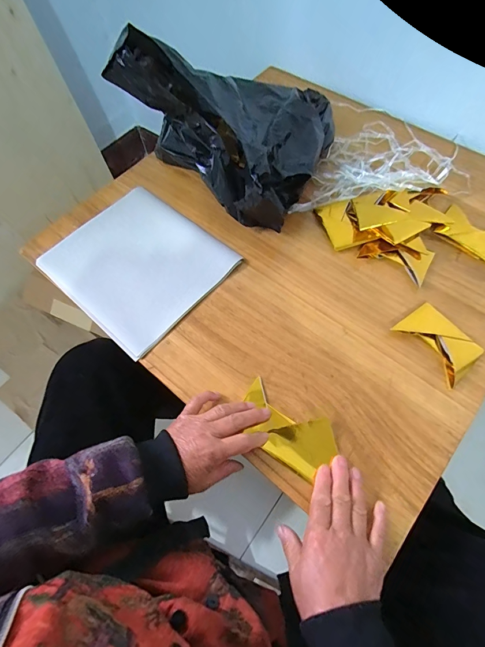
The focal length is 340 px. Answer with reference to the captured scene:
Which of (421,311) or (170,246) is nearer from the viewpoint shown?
(421,311)

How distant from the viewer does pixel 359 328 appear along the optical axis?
46.7cm

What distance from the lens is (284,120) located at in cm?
55.4

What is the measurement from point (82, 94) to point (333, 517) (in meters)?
1.30

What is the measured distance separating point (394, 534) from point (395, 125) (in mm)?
686

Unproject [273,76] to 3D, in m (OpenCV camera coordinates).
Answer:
(0.066, -0.528, 0.725)

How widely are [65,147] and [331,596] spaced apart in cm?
111.4

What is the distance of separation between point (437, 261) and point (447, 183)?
0.16 m

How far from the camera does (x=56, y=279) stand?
0.51m

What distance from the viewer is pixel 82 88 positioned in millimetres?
1052

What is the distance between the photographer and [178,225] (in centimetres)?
56.0

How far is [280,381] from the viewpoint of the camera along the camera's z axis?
439 millimetres

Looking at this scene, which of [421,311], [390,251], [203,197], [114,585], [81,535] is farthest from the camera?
[203,197]

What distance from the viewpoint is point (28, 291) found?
91.6 centimetres

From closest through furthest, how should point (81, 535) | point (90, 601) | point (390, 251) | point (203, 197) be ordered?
point (90, 601), point (81, 535), point (390, 251), point (203, 197)

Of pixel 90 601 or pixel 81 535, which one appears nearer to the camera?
pixel 90 601

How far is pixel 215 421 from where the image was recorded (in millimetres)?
387

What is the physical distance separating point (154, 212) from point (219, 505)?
623 mm

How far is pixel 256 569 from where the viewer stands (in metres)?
0.73

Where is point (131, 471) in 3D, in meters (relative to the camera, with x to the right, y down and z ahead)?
(-0.110, 0.146, 0.336)

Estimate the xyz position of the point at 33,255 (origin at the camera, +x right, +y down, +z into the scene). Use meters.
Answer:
(-0.339, -0.111, 0.550)

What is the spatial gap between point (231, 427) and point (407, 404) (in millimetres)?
220

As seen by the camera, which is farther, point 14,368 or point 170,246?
point 14,368
